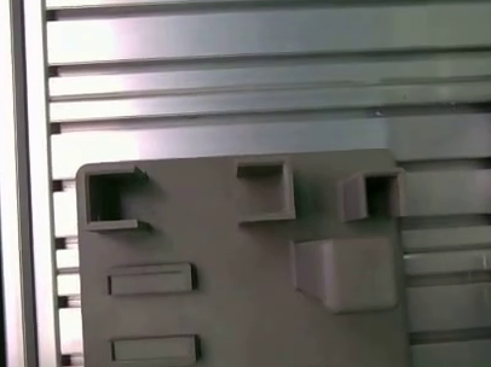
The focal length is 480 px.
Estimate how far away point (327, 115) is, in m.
0.334
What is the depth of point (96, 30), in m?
0.332
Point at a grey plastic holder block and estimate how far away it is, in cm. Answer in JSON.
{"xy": [165, 279], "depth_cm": 31.0}
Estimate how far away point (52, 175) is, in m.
0.329
